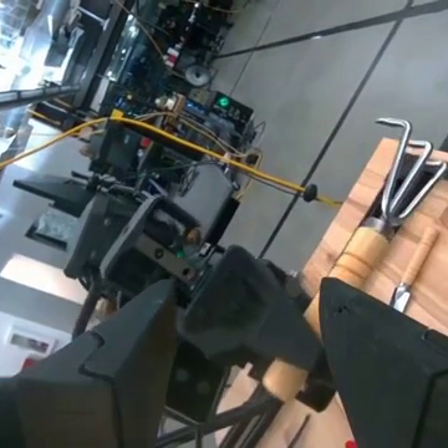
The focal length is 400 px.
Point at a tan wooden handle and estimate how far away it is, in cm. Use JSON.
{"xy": [429, 238], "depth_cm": 60.3}
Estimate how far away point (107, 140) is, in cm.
132.5
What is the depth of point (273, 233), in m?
2.983
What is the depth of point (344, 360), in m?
0.091
